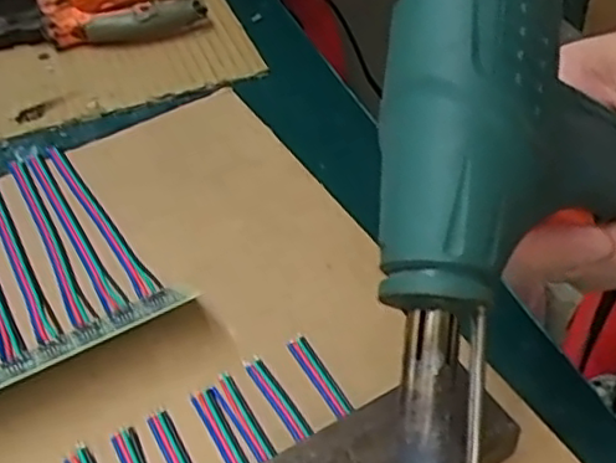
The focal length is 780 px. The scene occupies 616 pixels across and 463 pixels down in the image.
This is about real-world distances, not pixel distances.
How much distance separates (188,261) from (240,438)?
0.075m

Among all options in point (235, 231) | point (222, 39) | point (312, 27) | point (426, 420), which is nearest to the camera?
point (426, 420)

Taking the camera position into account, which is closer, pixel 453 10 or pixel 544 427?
pixel 453 10

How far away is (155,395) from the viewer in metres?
0.243

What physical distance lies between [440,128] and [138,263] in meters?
0.140

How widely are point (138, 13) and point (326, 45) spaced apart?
2.358ft

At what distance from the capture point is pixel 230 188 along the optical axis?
31.2cm

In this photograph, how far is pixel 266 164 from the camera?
0.320 meters

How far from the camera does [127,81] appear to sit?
1.402 ft

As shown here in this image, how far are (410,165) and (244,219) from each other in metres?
0.124

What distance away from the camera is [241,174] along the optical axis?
1.038 ft

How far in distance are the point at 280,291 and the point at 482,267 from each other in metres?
0.109

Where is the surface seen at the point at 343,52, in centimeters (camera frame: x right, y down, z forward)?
(5.4, -27.1, 118.1)

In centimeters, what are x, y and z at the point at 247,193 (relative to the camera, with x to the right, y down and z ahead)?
(-2.4, -1.5, 31.0)

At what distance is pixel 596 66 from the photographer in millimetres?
247

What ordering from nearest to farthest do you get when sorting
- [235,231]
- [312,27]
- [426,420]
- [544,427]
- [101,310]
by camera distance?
[426,420] → [544,427] → [101,310] → [235,231] → [312,27]

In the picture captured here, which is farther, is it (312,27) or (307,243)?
(312,27)

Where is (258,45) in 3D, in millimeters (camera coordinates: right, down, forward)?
(-29, -111, 462)

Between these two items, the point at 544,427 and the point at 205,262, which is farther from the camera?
the point at 205,262

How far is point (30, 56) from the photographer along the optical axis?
455mm

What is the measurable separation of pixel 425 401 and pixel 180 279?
0.418 feet

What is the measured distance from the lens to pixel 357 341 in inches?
10.22

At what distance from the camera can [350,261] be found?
28.1 centimetres
